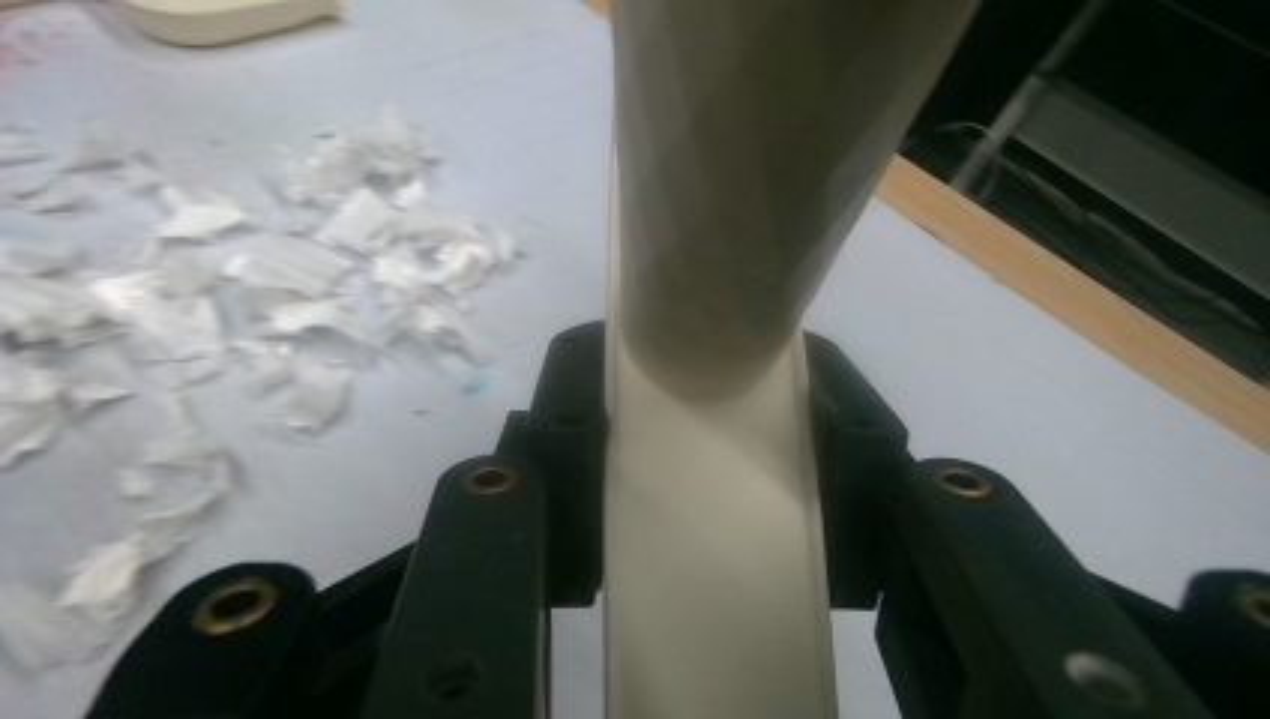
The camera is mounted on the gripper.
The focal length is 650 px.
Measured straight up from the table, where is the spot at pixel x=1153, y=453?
It's 0.0 cm up.
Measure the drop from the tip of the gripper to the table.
The drop is 12.5 cm.
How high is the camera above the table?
The camera is at 21.4 cm.
